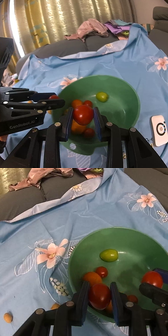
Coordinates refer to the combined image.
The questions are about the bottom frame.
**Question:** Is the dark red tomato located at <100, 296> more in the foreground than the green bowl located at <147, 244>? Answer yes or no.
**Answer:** yes

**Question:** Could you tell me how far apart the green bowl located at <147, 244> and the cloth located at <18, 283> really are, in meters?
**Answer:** 0.353

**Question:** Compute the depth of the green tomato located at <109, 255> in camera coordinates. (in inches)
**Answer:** 9.5

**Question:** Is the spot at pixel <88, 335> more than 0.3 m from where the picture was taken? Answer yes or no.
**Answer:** no

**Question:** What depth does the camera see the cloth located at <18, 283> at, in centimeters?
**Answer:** 23.1

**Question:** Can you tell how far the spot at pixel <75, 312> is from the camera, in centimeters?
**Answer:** 7.0

